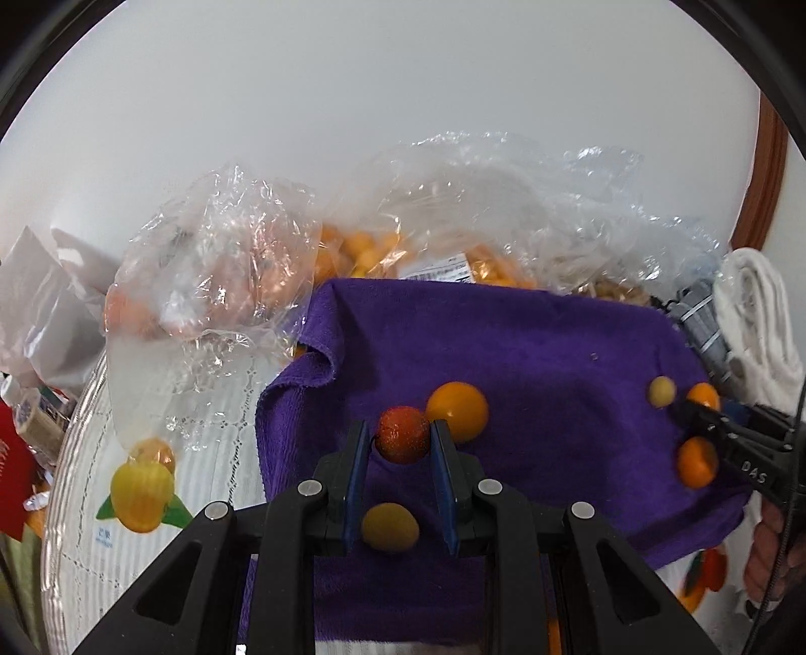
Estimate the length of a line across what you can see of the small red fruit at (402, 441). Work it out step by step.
Physical span ≈ 2.3 cm
Edges: (402, 406), (402, 464)
Apparent span = 464 - 406 = 58 px
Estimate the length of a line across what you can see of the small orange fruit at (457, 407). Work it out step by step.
Physical span ≈ 3.4 cm
Edges: (435, 389), (483, 429)
Apparent span = √((483 - 435)² + (429 - 389)²) = 62 px
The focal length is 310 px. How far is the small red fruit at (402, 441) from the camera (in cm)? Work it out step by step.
Depth = focal length · physical span / apparent span = 310 · 2.3 / 58 = 12.3 cm
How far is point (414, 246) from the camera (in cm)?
22.8
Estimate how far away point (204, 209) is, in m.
0.181
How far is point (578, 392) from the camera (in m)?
0.196
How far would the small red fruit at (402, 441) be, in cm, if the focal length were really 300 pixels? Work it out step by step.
Depth = focal length · physical span / apparent span = 300 · 2.3 / 58 = 11.9 cm
